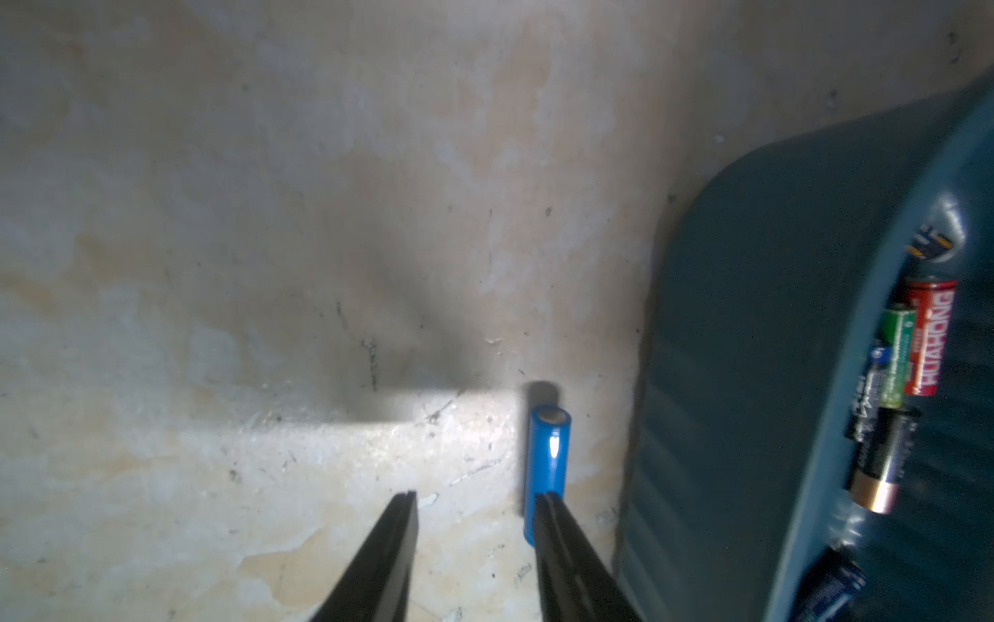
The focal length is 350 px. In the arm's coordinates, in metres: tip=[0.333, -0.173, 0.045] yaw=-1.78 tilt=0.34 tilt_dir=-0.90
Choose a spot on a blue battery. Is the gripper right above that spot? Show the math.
Blue battery: pixel (549, 452)
Where the gripper would land: (468, 444)
Offset right in the picture ≈ 0.025 m
Offset up in the picture ≈ 0.000 m
Picture right, in the arm's axes = (cos(yaw), sin(yaw)) = (cos(-1.78), sin(-1.78)) = (-0.208, -0.978)
Picture up, in the arm's axes = (-sin(yaw), cos(yaw)) = (0.978, -0.208)
Move = offset right × picture right + offset up × picture up = 0.025 × (-0.208, -0.978) + 0.000 × (0.978, -0.208) = (-0.005, -0.024) m
Target = tip + move = (0.333, -0.173) + (-0.005, -0.024) = (0.328, -0.197) m
Length of the move = √((-0.005)² + (-0.024)²) = 0.025 m
Lined up (within 0.02 m)? 0.025 ≥ 0.02, so no
